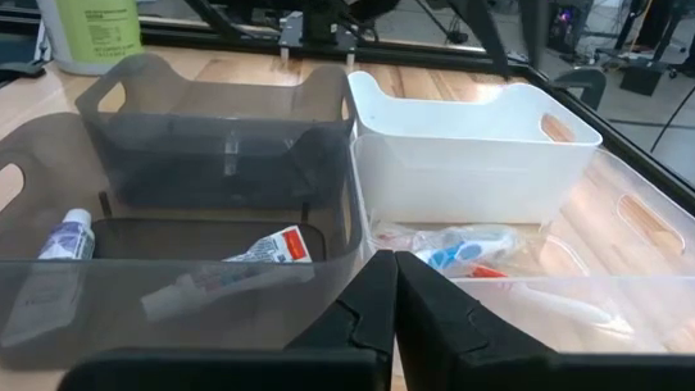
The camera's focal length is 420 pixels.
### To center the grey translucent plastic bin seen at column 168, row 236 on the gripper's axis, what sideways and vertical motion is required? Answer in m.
0.15 meters to the left, 0.08 meters down

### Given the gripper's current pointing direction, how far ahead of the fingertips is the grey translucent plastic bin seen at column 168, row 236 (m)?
0.18 meters

